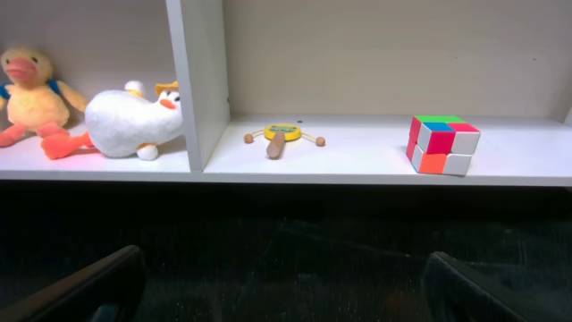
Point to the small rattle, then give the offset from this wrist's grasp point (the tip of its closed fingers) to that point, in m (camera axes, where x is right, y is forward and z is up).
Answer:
(281, 139), offset (-0.004, 0.285, 0.063)

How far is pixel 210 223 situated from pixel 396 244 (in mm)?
233

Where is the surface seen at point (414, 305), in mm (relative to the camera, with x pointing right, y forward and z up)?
(123, 275, -134)

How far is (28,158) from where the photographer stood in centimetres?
33.3

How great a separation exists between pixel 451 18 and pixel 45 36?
0.576 metres

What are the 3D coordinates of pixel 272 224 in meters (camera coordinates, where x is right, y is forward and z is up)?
(-0.016, 0.381, -0.078)

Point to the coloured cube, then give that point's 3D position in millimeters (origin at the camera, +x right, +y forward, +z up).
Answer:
(443, 142), at (167, 305, 22)

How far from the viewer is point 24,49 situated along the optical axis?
37.4 centimetres

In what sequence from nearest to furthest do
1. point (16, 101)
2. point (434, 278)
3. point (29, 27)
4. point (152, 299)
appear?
point (434, 278) → point (152, 299) → point (16, 101) → point (29, 27)

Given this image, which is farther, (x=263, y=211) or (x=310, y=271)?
(x=263, y=211)

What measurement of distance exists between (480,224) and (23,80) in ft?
2.008

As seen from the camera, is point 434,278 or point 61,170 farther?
point 61,170

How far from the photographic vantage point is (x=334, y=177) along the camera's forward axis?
32.5cm

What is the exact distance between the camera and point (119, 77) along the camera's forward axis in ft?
1.428

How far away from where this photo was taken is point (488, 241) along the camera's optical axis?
13.63 inches

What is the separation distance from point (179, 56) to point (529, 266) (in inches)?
16.66

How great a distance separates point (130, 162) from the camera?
1.092 feet

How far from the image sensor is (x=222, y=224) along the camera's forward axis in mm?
380

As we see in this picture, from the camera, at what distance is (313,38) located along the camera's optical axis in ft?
1.397
